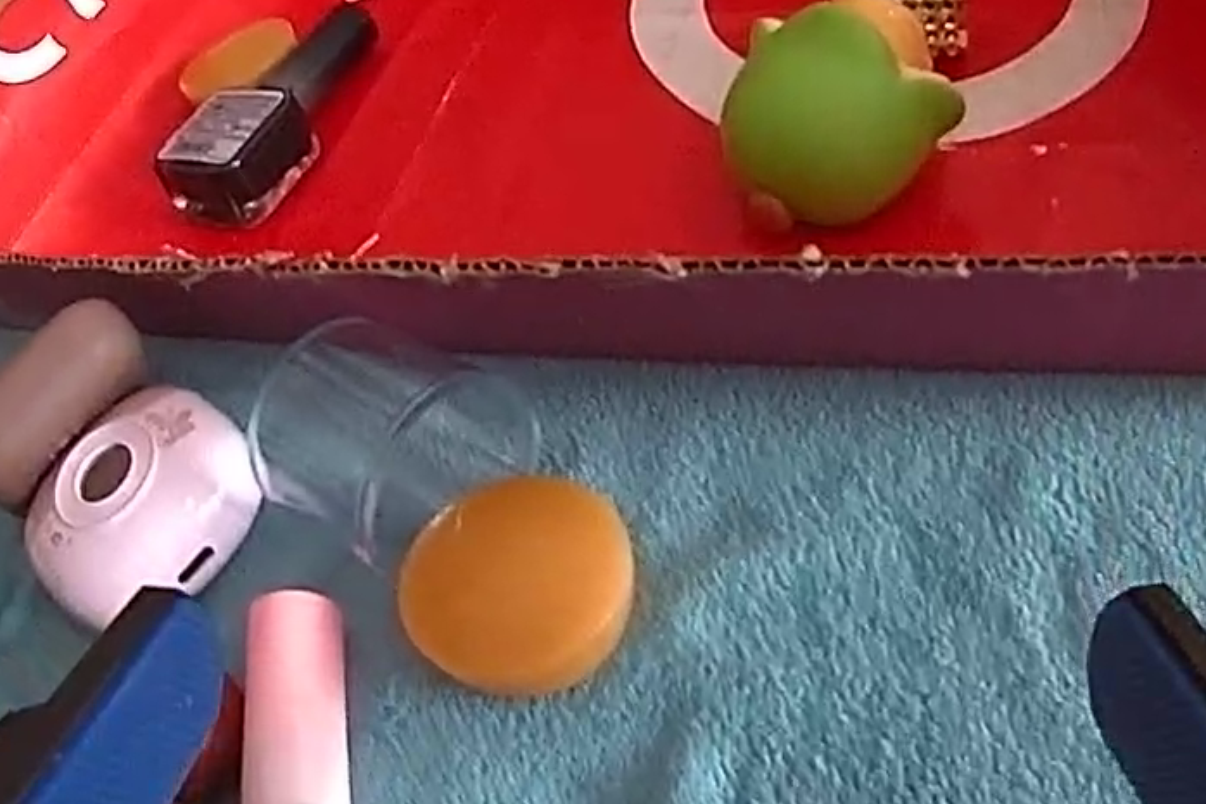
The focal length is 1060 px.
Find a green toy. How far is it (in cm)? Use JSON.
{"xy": [830, 114], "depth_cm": 19.2}
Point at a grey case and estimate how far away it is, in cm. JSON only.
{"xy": [47, 395], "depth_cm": 18.5}
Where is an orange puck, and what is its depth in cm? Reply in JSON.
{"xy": [519, 585], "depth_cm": 15.4}
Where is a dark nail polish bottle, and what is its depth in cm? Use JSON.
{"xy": [260, 118], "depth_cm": 25.5}
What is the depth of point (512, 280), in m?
0.167
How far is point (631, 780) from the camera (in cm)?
14.7
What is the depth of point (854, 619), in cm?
15.7
